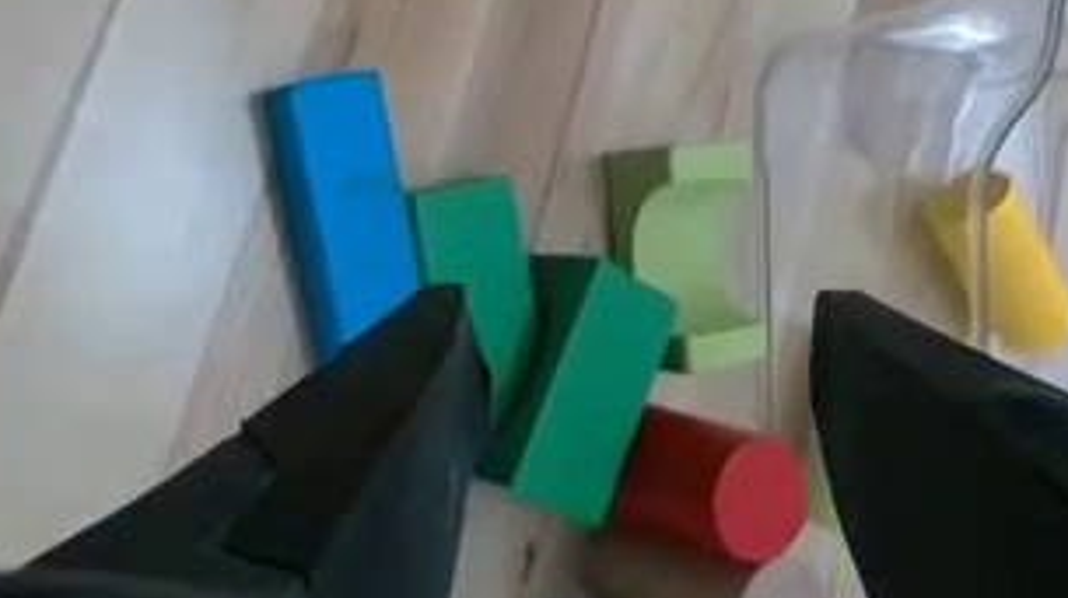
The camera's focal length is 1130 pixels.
### Compute the real length of the red cylinder seen at x=712, y=498. Measure in inches. Answer in JSON.
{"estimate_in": 1.7}

### Work out how far the red cylinder seen at x=712, y=498 is from the camera's viewpoint. Measure in inches. Answer in JSON.
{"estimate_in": 10.3}

### Quick check: width of the red cylinder seen at x=712, y=498? Measure in inches. Answer in JSON.
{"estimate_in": 1.2}

### dist the blue bar block seen at x=344, y=208 to the red cylinder seen at x=712, y=498? Measure in inches. Answer in JSON.
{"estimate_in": 4.3}

